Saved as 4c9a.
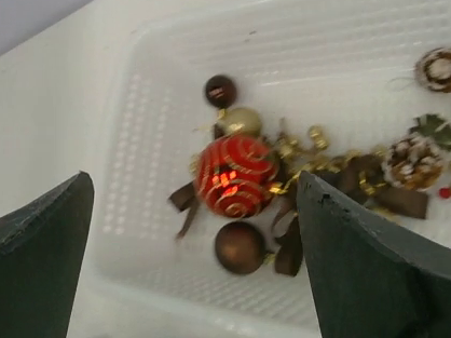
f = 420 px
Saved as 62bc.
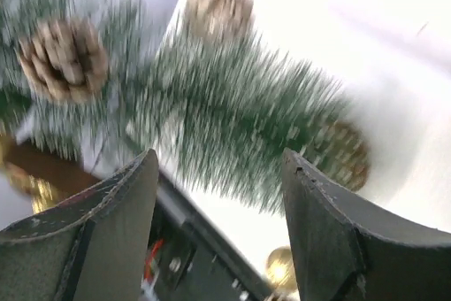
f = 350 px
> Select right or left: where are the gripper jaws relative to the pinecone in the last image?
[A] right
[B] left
[A]
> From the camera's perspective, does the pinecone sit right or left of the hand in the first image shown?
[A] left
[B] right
[B]
